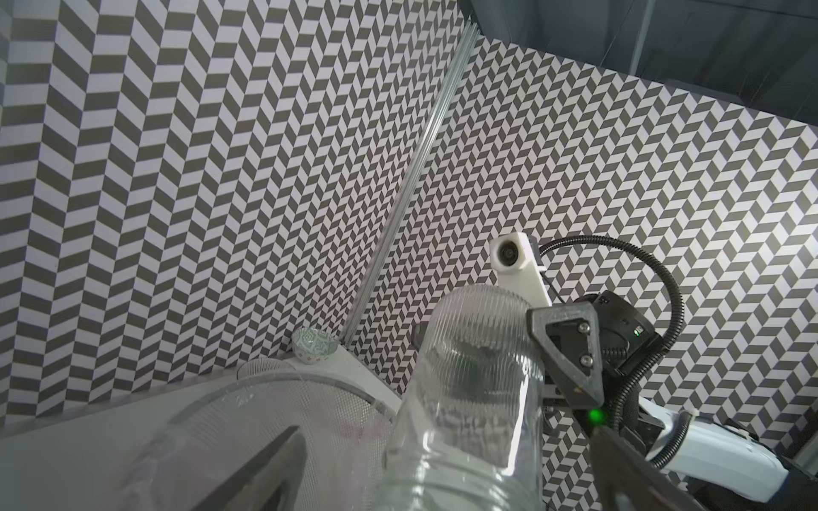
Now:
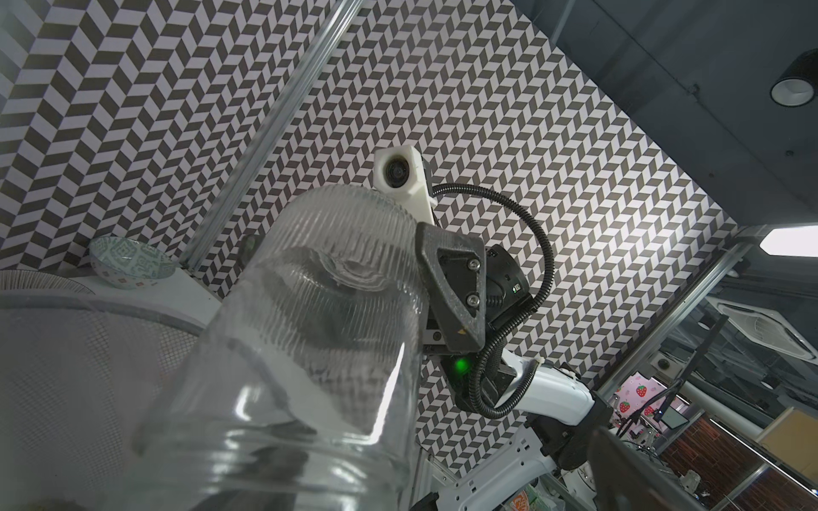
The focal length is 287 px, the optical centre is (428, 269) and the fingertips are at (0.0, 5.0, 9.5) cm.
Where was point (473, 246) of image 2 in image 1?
[581, 311]
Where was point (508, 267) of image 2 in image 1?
[624, 311]
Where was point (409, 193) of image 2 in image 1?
[520, 269]
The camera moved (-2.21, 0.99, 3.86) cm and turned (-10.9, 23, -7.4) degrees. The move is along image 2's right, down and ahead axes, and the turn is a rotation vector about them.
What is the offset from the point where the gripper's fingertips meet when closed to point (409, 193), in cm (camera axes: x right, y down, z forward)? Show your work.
Same point in image 1: (520, 269)
Lens distortion: small, but non-square pixels can throw off triangulation
Depth ≈ 21.7 cm
Right of the camera ≈ -1.5 cm
Down from the camera ≈ -5.4 cm
From the fingertips = (right, down, depth) - fingertips = (-1.5, -5.4, 21.7) - (0.0, 5.0, 9.5) = (-1.5, -10.4, 12.2) cm
Would the fingertips close on that exact spot? no
